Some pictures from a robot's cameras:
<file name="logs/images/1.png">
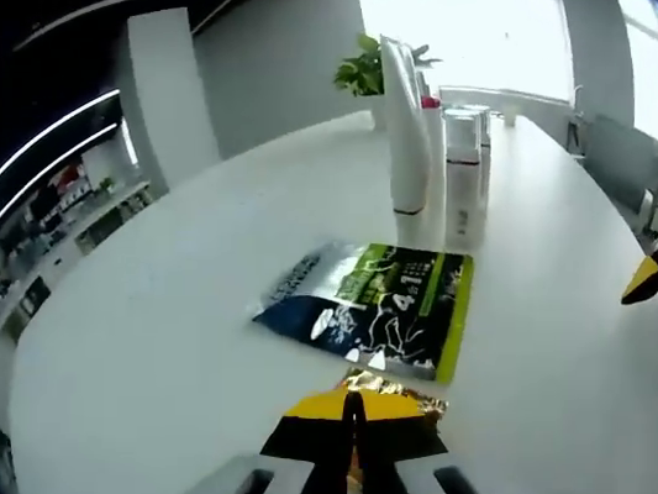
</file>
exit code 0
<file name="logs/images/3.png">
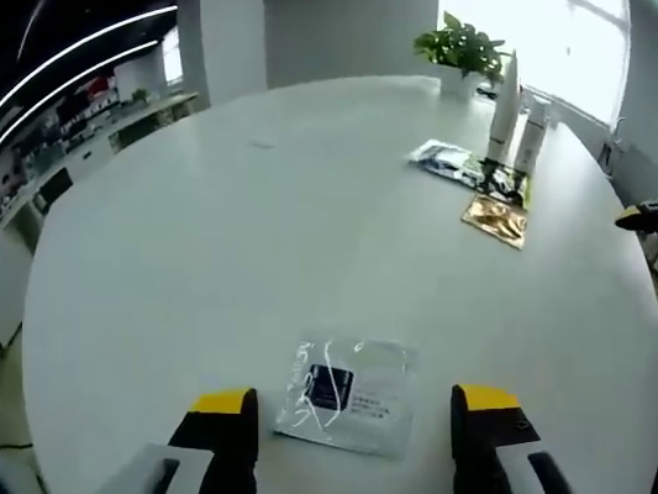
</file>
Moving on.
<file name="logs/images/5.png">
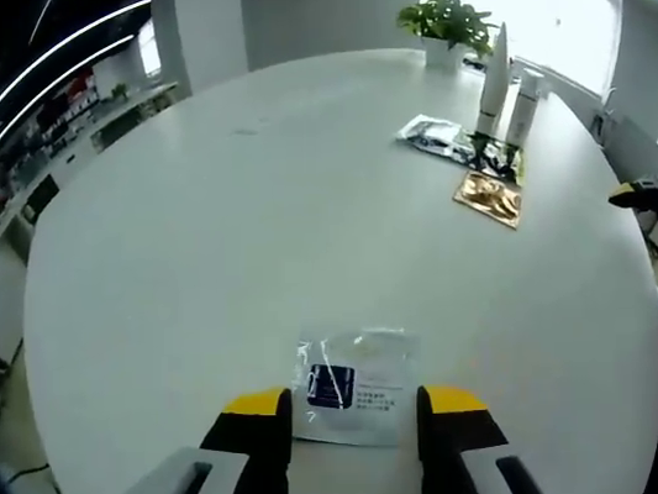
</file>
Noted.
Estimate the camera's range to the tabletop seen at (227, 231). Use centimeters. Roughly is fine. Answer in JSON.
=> {"value_cm": 20}
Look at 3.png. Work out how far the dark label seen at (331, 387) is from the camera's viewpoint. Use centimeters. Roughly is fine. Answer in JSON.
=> {"value_cm": 12}
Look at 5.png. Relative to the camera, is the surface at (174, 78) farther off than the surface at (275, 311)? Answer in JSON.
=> {"value": true}
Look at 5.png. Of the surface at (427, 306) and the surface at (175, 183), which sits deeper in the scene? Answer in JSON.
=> {"value": "surface at (175, 183)"}
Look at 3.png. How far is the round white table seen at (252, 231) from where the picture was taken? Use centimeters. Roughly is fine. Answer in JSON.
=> {"value_cm": 21}
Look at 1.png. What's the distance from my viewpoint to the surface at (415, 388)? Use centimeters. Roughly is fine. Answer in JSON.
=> {"value_cm": 12}
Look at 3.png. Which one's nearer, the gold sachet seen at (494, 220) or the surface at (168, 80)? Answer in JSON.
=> {"value": "gold sachet seen at (494, 220)"}
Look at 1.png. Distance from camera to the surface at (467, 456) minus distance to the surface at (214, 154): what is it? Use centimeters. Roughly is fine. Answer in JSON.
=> {"value_cm": -234}
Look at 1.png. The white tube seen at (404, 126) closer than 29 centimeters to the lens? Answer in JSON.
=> {"value": true}
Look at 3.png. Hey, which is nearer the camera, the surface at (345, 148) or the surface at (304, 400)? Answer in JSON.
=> {"value": "surface at (304, 400)"}
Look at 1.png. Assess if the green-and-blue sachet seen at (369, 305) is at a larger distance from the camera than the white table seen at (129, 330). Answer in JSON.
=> {"value": false}
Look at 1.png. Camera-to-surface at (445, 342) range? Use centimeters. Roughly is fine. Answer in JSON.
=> {"value_cm": 14}
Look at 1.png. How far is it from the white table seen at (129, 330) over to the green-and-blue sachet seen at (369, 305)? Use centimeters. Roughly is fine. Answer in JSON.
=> {"value_cm": 26}
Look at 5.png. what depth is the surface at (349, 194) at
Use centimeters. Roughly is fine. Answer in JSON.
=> {"value_cm": 22}
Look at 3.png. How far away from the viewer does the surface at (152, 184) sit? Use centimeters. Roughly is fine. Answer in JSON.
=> {"value_cm": 31}
